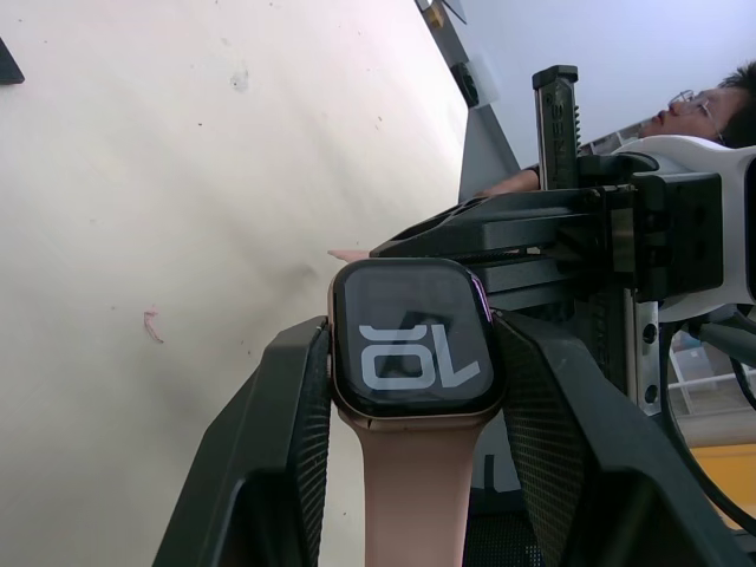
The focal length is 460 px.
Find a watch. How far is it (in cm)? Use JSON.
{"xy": [416, 372], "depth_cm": 8.7}
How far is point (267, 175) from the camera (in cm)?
20.4
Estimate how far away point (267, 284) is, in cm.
18.4
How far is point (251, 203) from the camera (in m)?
0.19
